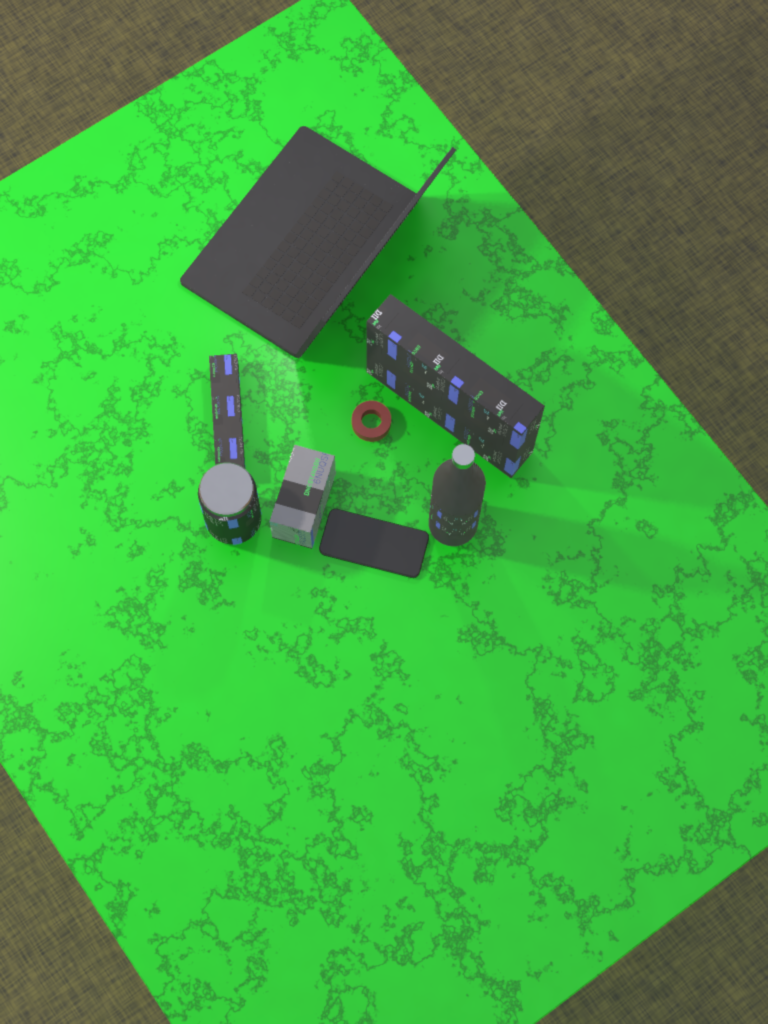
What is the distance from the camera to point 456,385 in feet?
8.321

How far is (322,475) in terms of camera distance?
260.8 cm

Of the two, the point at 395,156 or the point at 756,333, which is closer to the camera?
the point at 395,156

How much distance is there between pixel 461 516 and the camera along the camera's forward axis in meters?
2.524

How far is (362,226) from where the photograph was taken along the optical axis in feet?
9.243

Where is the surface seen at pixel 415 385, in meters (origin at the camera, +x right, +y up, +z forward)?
(0.048, 0.192, 2.649)

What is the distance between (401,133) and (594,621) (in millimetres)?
879

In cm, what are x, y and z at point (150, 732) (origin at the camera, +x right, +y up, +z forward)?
(-34.3, -32.4, 256.8)

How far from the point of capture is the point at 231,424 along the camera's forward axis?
2683 mm

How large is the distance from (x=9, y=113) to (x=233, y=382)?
1.412 m

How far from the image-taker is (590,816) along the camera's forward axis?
2536 mm

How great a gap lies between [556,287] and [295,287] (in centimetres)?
41.7

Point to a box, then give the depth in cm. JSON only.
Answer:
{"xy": [452, 386], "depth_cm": 254.7}

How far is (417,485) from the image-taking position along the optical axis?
8.835 ft

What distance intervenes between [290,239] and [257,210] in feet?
0.247

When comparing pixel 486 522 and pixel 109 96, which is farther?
pixel 109 96

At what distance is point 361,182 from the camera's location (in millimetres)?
2844

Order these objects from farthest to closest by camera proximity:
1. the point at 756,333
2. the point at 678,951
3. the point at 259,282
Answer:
1. the point at 756,333
2. the point at 678,951
3. the point at 259,282
